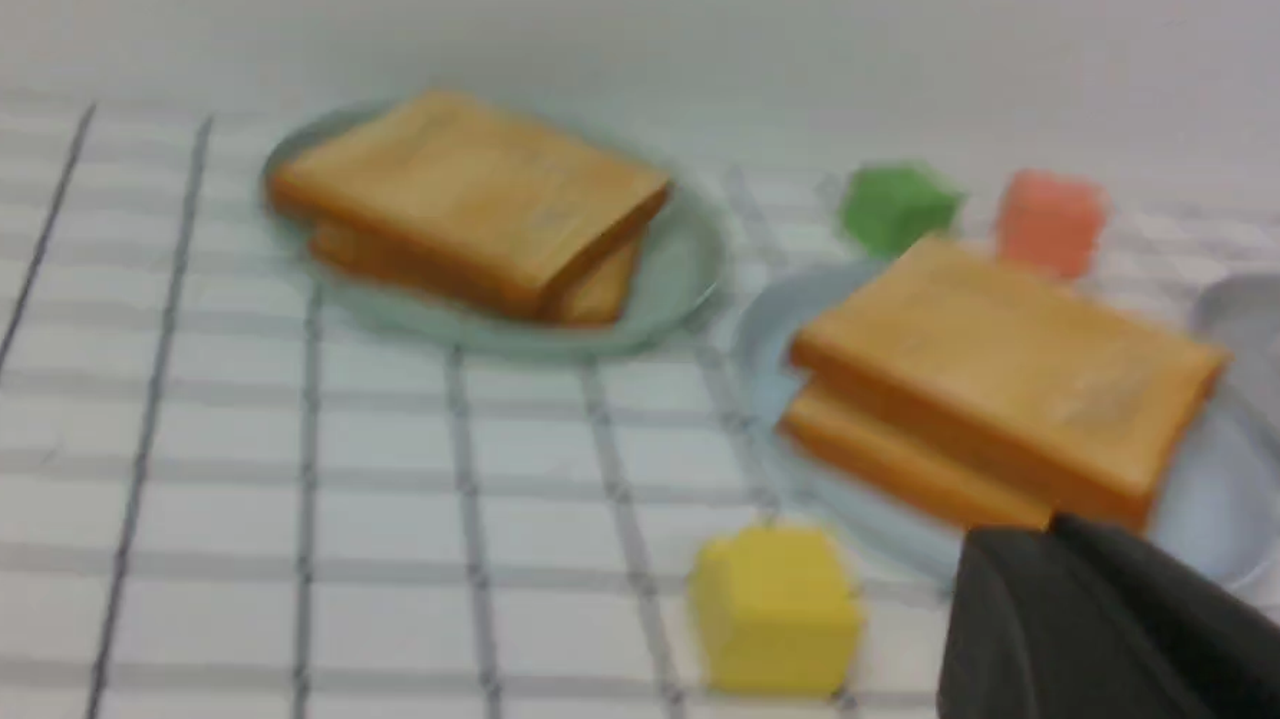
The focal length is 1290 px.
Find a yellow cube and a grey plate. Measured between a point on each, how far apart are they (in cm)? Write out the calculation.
Yellow cube: at (778, 616), depth ~ 32.4 cm
Grey plate: at (1217, 508), depth ~ 41.9 cm
Offset in the image plane ~ 15.8 cm
Depth offset = 41.9 - 32.4 = 9.5 cm
Straight-line distance = sqrt(offset in the image plane**2 + depth offset**2) = sqrt(15.8**2 + 9.5**2) = 18.4 cm
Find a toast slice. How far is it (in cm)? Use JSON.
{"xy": [1045, 386], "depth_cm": 42.5}
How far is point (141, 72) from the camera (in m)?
0.581
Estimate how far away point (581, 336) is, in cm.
44.1
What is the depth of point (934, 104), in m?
0.638
